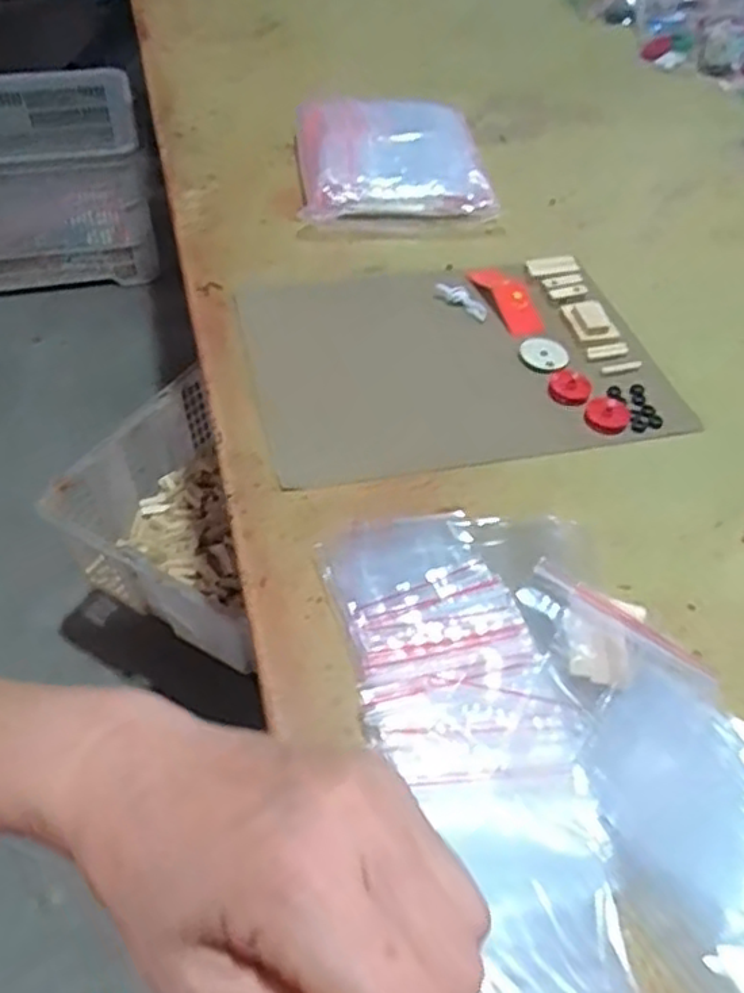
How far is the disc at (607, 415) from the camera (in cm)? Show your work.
Edge pixels: (583, 415), (630, 415)
Physical size ≈ 3.1 cm
Apparent size = 630 − 583 = 47 px
Focal length ≈ 780 px
Distance from the camera = focal length × physical size / apparent size = 780 × 3.1 / 47 = 51.4 cm
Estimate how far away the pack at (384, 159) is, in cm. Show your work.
Edge pixels: (297, 160), (480, 158)
Physical size ≈ 16.6 cm
Apparent size = √((480 − 297)² + (160 − 158)²) = 183 px
Distance from the camera = focal length × physical size / apparent size = 780 × 16.6 / 183 = 70.8 cm
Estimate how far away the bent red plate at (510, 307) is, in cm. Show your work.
Edge pixels: (486, 269), (537, 335)
Physical size ≈ 6.4 cm
Apparent size = √((537 − 486)² + (335 − 269)²) = 83 px
Distance from the camera = focal length × physical size / apparent size = 780 × 6.4 / 83 = 60.1 cm
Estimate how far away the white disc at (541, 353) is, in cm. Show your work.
Edge pixels: (518, 355), (569, 355)
Physical size ≈ 3.6 cm
Apparent size = 569 − 518 = 51 px
Distance from the camera = focal length × physical size / apparent size = 780 × 3.6 / 51 = 55.1 cm
